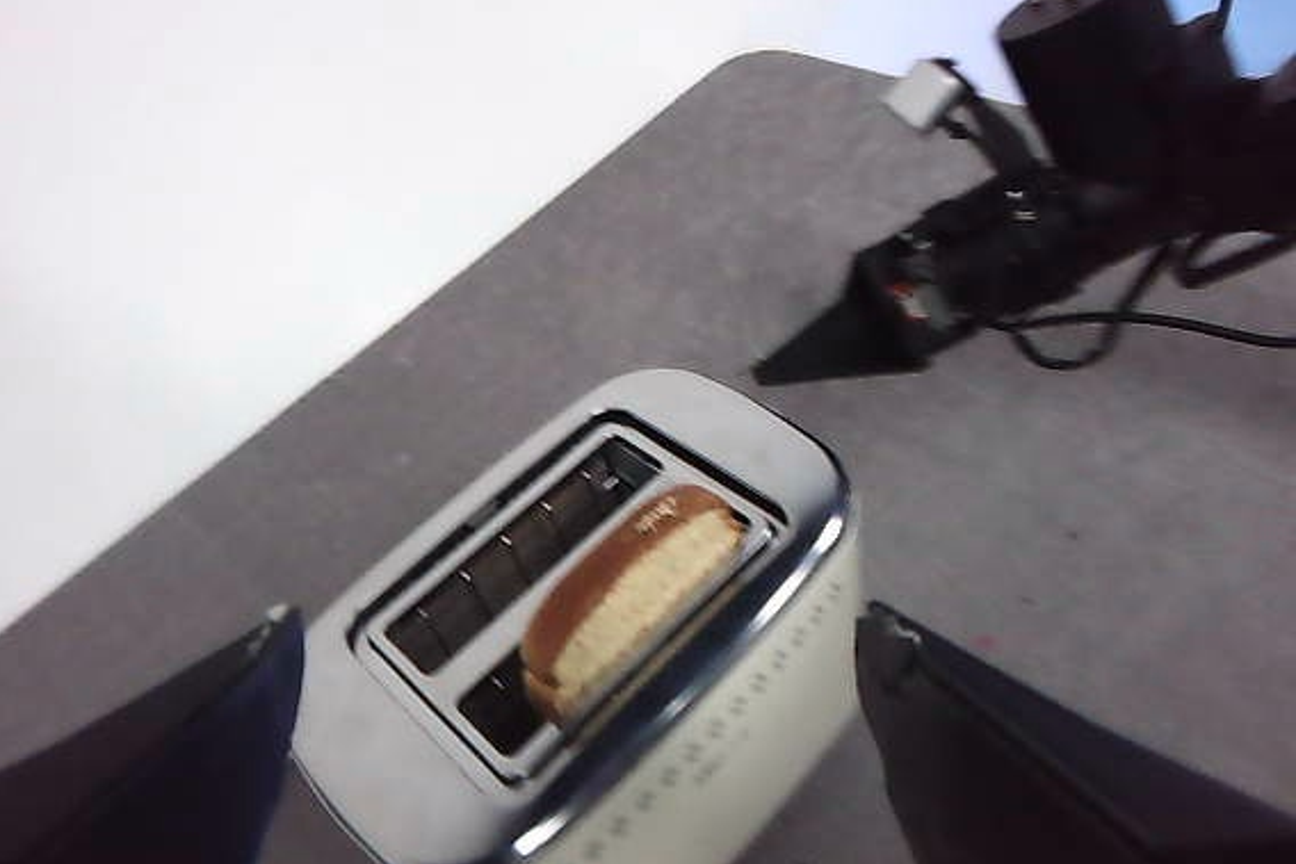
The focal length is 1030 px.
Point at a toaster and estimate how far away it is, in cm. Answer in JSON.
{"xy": [557, 846], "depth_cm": 37.6}
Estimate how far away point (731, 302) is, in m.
0.81
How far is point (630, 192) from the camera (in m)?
0.94
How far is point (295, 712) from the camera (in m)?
0.13
